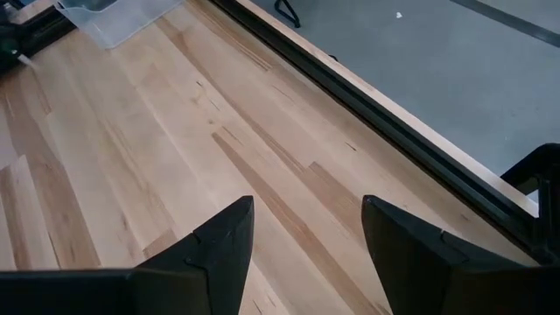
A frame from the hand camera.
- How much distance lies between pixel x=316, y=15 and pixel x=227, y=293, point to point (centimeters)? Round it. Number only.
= 185
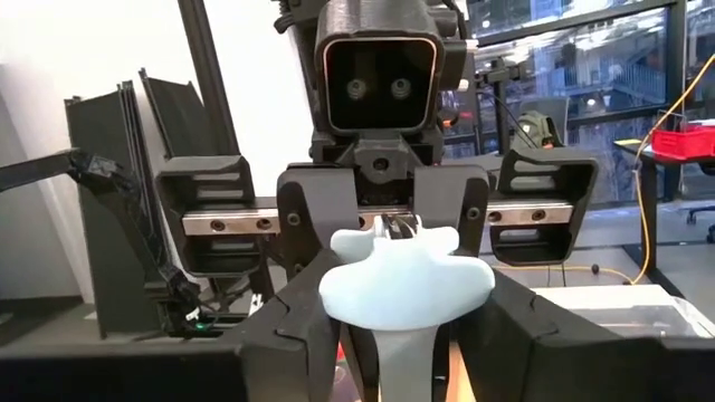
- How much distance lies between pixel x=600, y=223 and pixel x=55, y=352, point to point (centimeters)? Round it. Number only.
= 376
